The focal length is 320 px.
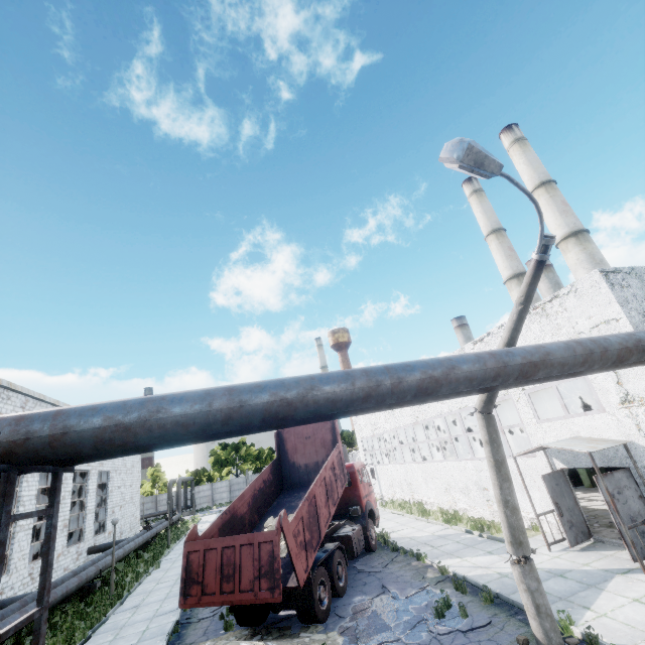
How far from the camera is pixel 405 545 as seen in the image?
47.1 ft

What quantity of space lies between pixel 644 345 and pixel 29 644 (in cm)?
1985

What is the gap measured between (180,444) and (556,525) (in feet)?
47.2

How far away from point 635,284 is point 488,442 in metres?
7.71

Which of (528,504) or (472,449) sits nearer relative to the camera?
(528,504)

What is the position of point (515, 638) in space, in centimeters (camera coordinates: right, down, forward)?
(412, 674, 688)

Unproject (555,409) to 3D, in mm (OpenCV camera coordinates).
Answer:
(22494, 8405, 31094)

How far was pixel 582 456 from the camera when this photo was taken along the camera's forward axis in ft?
36.0

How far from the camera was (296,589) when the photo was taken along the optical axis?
823 cm

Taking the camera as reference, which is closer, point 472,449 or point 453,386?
point 453,386

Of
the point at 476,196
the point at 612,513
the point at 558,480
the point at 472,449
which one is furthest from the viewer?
the point at 476,196

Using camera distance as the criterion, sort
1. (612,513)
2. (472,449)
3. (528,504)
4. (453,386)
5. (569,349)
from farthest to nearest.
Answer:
(472,449) > (528,504) > (612,513) > (569,349) > (453,386)

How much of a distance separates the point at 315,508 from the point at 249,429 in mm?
6885

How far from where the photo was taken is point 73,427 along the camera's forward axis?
3539mm

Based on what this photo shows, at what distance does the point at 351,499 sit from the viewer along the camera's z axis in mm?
14695

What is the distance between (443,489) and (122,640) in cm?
1596

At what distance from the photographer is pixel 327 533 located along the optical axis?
39.7 ft

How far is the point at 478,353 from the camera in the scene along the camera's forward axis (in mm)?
5230

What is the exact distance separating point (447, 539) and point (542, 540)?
12.2 feet

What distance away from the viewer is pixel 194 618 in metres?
11.3

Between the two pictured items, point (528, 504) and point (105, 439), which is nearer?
point (105, 439)

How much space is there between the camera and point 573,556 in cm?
1003

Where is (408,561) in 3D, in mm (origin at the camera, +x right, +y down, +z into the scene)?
(3315, 9208, 12406)
